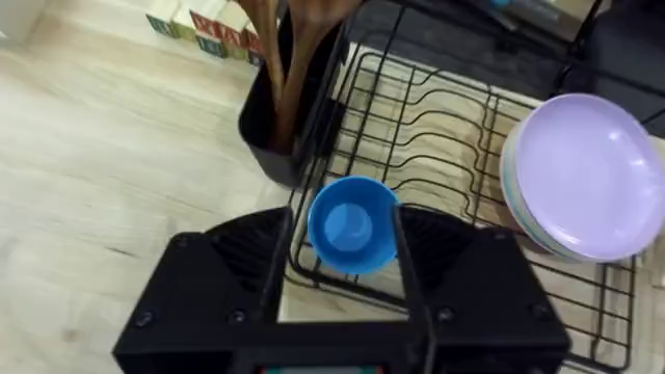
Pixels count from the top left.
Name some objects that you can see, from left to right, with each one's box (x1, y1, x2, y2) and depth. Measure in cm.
- wooden letter block: [171, 5, 196, 42]; 42.2 cm
- wooden letter block: [195, 31, 228, 58]; 43.3 cm
- wooden spoon: [237, 0, 284, 111]; 28.5 cm
- black utensil holder: [239, 11, 348, 188]; 34.6 cm
- wooden spoon: [273, 0, 363, 154]; 26.6 cm
- black wire dish rack: [287, 5, 636, 373]; 45.6 cm
- purple plate: [515, 94, 665, 261]; 42.2 cm

